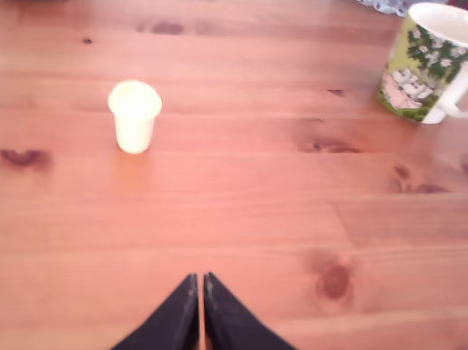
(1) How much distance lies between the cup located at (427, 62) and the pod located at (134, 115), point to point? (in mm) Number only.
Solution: 260
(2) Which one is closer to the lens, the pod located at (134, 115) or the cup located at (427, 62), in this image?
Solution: pod
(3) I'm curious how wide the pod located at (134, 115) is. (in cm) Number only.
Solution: 3.2
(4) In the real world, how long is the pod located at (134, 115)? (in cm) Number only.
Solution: 5.0
